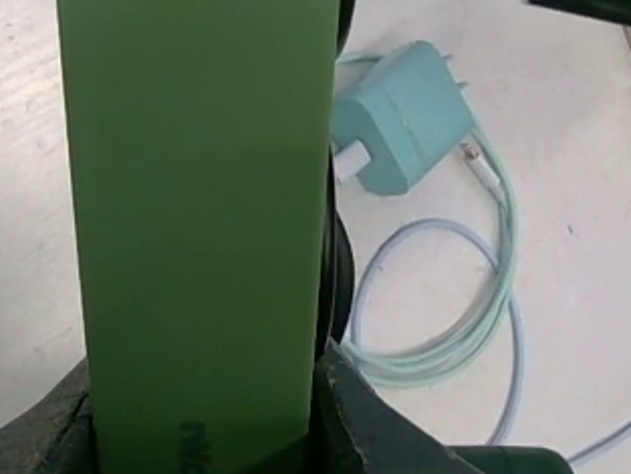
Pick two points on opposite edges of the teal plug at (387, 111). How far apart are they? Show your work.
Actual size ≈ 4.2 cm
Opposite edges: (361, 81), (434, 164)
Size in pixels = sqrt((434 - 361)^2 + (164 - 81)^2) = 111 px
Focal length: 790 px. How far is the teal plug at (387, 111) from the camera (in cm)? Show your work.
Depth = focal length * actual size / size in pixels = 790 * 4.2 / 111 = 29.9 cm
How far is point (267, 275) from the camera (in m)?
0.093
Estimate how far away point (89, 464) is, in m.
0.099
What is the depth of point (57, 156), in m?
0.245
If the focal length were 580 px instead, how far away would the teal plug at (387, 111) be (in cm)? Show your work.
Depth = focal length * actual size / size in pixels = 580 * 4.2 / 111 = 21.9 cm
